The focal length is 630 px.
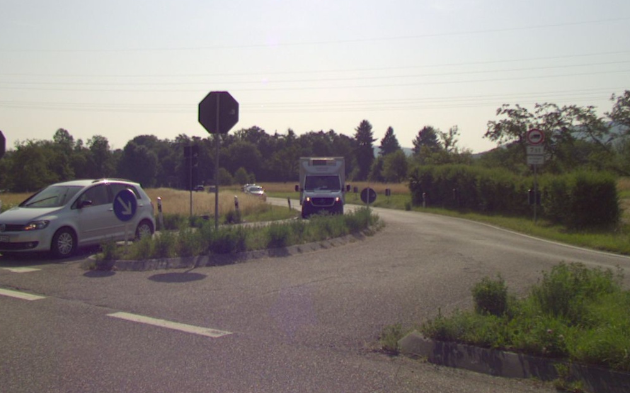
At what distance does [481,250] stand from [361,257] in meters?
3.63

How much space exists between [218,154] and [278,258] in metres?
2.48

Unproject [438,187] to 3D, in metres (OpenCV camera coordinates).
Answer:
(7.32, -0.55, 39.04)

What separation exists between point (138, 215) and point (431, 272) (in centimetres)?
516

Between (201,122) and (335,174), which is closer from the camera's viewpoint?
(201,122)

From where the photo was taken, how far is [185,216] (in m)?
23.4

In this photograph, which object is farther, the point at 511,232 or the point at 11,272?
the point at 511,232

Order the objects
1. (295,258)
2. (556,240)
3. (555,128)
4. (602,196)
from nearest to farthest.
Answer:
(295,258) → (556,240) → (602,196) → (555,128)

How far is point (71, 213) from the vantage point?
12410 millimetres

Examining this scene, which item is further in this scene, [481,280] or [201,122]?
[201,122]

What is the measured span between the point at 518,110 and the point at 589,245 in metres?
42.4

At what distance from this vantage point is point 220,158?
43.9 feet

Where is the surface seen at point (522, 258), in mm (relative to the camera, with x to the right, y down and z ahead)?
(4216, 1216, 13566)

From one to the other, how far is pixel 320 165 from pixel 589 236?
1503 centimetres

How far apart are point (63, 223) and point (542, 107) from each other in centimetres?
5249

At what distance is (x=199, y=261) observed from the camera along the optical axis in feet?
37.2

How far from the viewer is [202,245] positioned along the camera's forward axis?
12.2 metres

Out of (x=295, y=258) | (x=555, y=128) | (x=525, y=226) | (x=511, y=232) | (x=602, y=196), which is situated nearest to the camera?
(x=295, y=258)

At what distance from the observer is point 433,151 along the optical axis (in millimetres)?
65366

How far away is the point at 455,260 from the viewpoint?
12652mm

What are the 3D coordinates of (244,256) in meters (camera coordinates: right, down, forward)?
(-1.38, 1.14, 12.18)

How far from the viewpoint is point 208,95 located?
43.3 feet

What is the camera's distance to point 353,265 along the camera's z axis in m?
11.8
